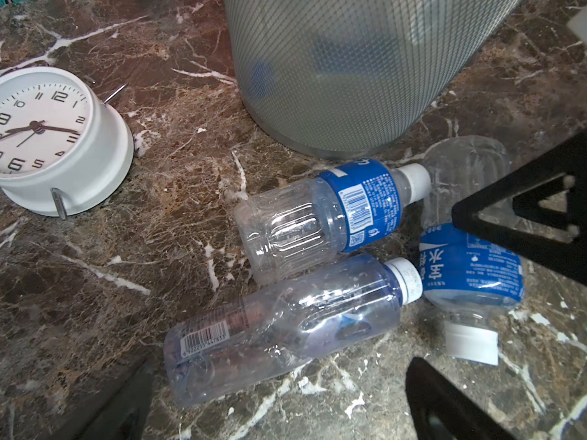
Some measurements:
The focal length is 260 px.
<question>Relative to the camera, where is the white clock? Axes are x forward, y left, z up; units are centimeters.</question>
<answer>(21.2, 18.8, 6.0)</answer>
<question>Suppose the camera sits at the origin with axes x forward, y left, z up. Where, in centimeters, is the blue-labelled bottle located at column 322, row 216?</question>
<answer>(18.5, -3.2, 0.3)</answer>
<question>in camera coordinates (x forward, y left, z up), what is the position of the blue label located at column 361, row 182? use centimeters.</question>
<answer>(19.1, -6.1, 2.6)</answer>
